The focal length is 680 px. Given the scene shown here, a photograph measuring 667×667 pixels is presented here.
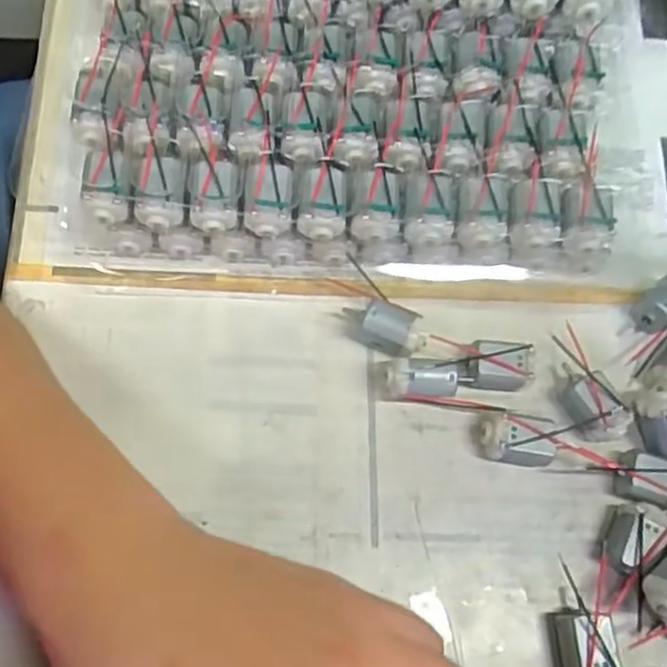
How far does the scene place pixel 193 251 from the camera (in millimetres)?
292

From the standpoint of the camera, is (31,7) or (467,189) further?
(31,7)

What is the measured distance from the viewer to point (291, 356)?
29.0cm

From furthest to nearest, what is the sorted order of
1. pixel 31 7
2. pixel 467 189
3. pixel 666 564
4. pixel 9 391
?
pixel 31 7 → pixel 467 189 → pixel 666 564 → pixel 9 391

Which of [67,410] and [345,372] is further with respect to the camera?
[345,372]

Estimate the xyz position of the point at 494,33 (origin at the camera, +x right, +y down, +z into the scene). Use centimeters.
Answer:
(6.8, -12.9, 31.3)

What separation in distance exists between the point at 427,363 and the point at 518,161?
0.10 meters

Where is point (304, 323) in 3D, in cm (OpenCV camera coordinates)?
(-1.4, -0.4, 29.6)

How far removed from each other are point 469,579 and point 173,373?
145 mm

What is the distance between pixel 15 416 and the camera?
0.21 metres

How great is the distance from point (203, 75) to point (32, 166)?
0.09 m

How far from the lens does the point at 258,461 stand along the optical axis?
273mm

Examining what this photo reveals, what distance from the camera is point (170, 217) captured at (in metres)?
0.27

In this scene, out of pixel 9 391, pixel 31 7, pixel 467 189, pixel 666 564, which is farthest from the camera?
pixel 31 7

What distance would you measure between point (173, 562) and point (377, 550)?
3.91 inches

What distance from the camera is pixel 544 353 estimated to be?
0.31 meters

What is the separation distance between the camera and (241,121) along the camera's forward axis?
0.28 m

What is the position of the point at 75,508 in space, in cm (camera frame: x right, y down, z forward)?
(-7.9, 5.3, 19.6)

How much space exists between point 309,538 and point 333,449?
0.124 feet

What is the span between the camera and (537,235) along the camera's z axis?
29.1 cm

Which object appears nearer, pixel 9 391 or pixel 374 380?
pixel 9 391

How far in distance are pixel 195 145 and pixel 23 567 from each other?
0.589 feet

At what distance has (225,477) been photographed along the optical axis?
267mm
